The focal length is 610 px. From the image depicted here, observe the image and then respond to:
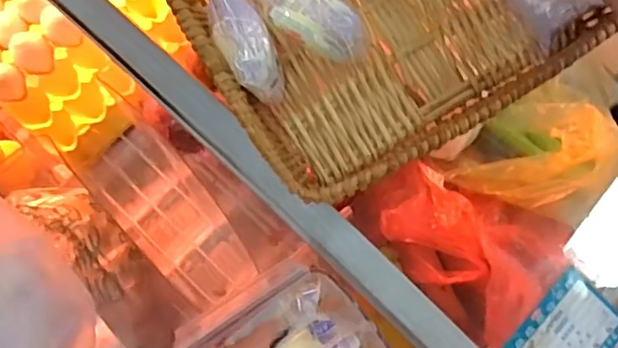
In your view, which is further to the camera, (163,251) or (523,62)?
(163,251)

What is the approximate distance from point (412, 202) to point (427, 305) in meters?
0.197

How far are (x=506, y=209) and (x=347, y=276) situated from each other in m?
0.279

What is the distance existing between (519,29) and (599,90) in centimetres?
28.5

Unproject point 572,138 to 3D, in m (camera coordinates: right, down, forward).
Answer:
(0.283, -0.037, 0.651)

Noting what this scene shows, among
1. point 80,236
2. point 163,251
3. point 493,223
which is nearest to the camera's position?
point 80,236

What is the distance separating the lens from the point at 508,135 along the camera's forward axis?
76.5 centimetres

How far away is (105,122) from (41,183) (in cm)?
11.1

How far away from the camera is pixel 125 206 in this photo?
2.603 ft

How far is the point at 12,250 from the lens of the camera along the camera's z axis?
447 mm

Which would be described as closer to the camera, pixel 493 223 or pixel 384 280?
pixel 384 280

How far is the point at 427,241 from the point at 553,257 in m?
0.137

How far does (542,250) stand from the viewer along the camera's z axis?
25.89 inches

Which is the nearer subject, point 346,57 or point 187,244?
point 346,57

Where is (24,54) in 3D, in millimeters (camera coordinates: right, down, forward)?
(-357, -150, 771)

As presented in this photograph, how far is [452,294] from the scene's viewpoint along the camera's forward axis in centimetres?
70.9

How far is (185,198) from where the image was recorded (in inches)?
31.12

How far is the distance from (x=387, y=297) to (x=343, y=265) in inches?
1.74

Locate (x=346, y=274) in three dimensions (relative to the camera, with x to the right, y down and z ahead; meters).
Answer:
(0.031, 0.083, 0.506)

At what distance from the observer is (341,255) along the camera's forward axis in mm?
506

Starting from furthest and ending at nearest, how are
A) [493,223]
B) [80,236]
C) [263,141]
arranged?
[493,223]
[80,236]
[263,141]

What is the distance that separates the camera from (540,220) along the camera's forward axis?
67.5 centimetres

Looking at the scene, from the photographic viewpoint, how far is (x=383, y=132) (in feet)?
1.665
